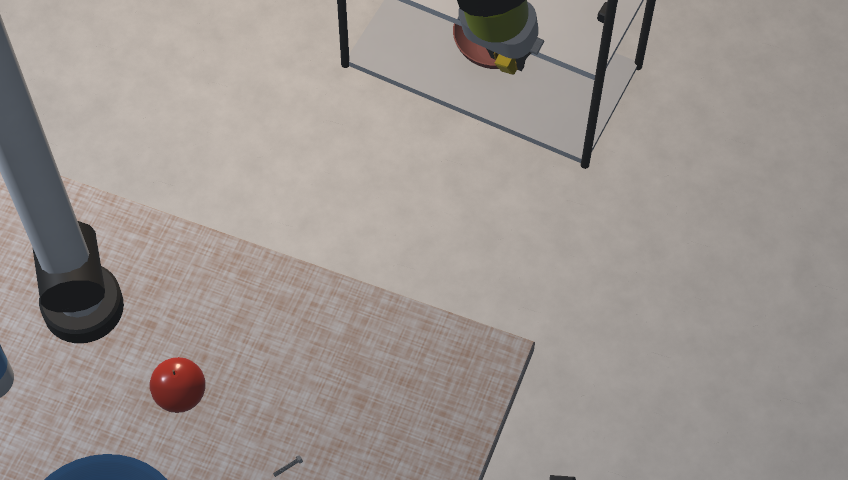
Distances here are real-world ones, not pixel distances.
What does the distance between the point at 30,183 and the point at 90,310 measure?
0.314 metres

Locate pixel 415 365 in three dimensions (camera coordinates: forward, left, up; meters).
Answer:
(2.101, 0.011, -0.159)

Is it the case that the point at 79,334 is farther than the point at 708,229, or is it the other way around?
the point at 708,229

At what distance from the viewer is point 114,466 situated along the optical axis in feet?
6.618

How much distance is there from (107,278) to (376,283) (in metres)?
1.071

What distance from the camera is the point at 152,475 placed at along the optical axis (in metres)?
2.010

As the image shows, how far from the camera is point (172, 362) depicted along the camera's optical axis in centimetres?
203.6

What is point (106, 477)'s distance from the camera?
2.013 m

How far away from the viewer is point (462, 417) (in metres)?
2.066

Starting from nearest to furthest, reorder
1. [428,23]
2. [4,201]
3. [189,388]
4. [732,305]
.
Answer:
[189,388]
[4,201]
[732,305]
[428,23]

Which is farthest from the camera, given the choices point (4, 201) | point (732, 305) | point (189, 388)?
point (732, 305)

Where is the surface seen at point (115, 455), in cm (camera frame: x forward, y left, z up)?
(202.1, 37.7, -26.3)

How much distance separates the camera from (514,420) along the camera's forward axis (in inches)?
118.36

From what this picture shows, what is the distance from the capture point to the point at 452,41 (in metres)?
3.407

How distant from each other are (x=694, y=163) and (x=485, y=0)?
1749 millimetres

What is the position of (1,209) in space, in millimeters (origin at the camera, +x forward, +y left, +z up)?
(2212, 564, 41)

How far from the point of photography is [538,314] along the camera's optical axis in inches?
122.59

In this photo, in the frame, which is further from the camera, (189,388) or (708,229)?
(708,229)

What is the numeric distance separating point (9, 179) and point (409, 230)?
1456mm

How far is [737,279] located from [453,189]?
575 millimetres

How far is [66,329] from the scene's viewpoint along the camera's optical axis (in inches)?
82.11

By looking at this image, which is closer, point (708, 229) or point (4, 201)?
point (4, 201)

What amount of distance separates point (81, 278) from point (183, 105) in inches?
54.71
